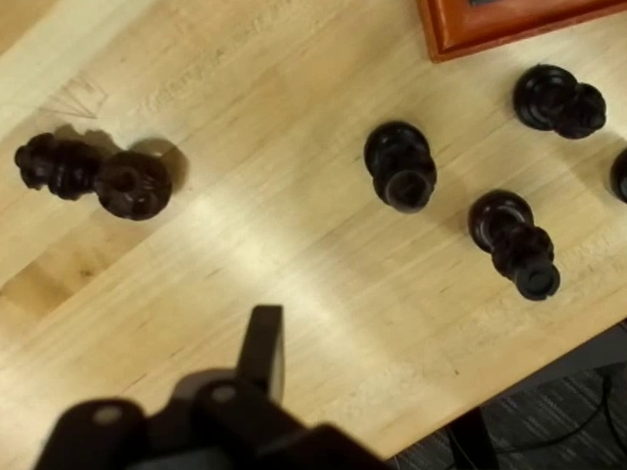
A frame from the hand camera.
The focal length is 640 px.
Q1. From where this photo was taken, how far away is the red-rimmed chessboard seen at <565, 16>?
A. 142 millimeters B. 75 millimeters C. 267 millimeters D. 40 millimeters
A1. C

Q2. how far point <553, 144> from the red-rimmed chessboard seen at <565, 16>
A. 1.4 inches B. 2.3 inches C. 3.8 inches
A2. B

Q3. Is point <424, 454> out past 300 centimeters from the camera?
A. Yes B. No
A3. B

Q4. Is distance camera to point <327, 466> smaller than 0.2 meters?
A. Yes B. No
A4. A

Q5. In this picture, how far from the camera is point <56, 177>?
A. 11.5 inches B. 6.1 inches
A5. A

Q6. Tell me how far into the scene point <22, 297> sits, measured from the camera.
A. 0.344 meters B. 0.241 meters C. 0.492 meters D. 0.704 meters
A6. A

